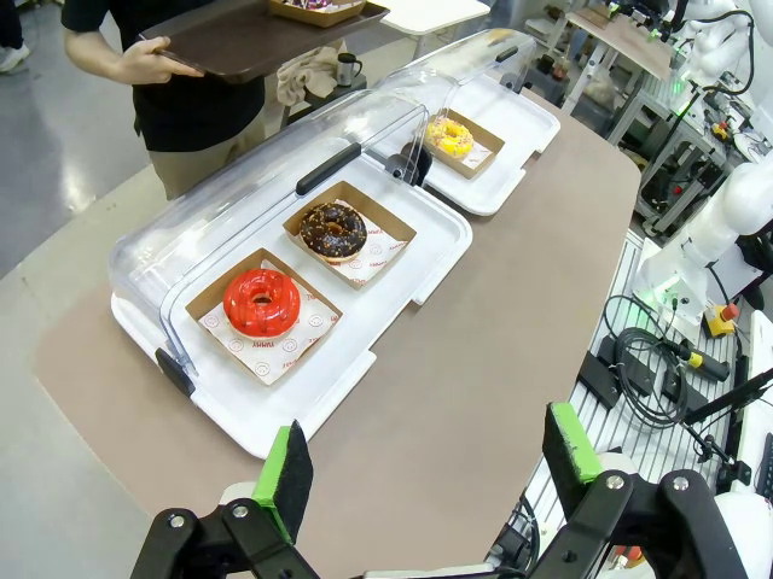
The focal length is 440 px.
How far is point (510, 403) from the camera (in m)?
0.551
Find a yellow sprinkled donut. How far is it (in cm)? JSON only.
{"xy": [449, 135], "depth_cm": 77.3}
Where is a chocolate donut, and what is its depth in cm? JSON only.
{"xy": [333, 232], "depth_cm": 59.3}
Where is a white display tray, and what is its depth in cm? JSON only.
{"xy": [248, 409], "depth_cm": 45.9}
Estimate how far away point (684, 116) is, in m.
1.802
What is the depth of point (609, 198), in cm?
84.6
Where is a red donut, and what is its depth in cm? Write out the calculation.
Location: (261, 302)
Edge pixels: (224, 303), (300, 303)
Size in the image = 300 − 224 = 76 px
Real size ≈ 9.2 cm
Distance = focal length × real size / size in the image = 440 × 9.2 / 76 = 53.3 cm
